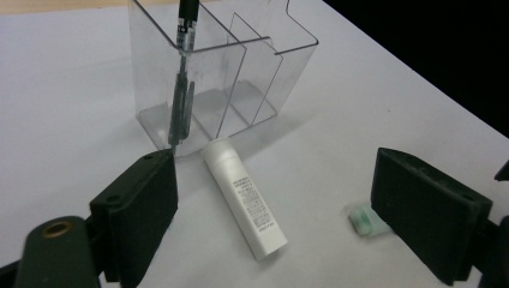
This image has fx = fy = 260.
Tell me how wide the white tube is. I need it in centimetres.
2.3 cm
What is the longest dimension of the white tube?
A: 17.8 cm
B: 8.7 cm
B
